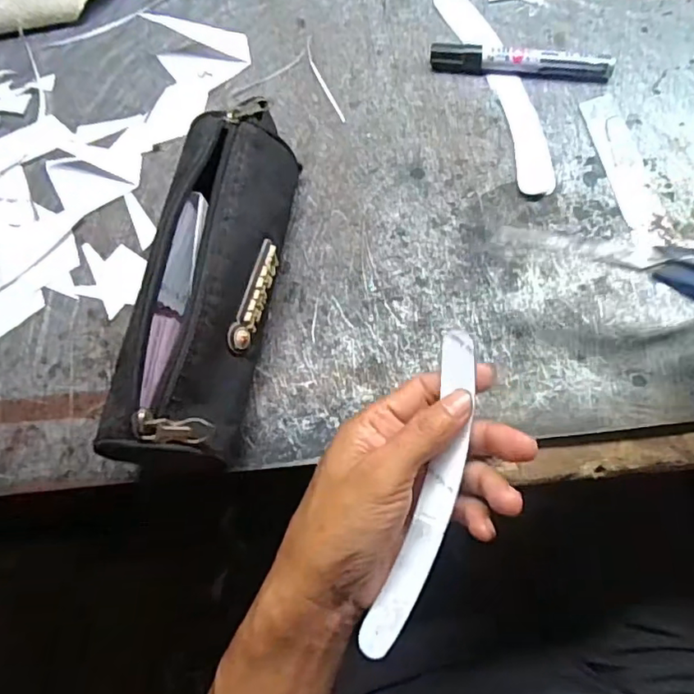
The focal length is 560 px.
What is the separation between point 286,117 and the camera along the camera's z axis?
43.1cm

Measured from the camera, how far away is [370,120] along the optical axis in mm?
422

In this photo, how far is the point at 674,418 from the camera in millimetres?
304

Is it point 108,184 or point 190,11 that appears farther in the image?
point 190,11

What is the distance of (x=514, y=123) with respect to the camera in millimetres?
400

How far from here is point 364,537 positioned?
0.824ft

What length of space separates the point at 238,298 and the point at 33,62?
0.310 m

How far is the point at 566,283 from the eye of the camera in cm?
35.2

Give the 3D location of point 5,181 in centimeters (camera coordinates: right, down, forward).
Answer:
(-25.2, -12.2, 45.1)

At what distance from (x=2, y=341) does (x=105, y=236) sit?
0.097 meters

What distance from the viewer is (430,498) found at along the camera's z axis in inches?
10.79

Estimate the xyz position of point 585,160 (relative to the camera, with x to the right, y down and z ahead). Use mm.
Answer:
(167, -130, 381)

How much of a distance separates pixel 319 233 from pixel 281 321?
0.069m

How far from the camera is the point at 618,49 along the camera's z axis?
408mm

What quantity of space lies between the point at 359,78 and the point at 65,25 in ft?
0.830

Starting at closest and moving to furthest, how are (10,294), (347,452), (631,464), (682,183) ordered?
(347,452), (631,464), (682,183), (10,294)

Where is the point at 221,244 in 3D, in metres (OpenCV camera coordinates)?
(-0.070, -0.058, 0.328)

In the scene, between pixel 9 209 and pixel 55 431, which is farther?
pixel 9 209

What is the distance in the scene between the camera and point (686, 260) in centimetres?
28.5

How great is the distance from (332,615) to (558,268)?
0.813 feet

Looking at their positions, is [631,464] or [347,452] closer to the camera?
[347,452]

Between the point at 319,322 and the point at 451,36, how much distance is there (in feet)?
0.838

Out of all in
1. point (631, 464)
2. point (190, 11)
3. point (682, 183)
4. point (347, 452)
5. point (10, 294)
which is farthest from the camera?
point (190, 11)
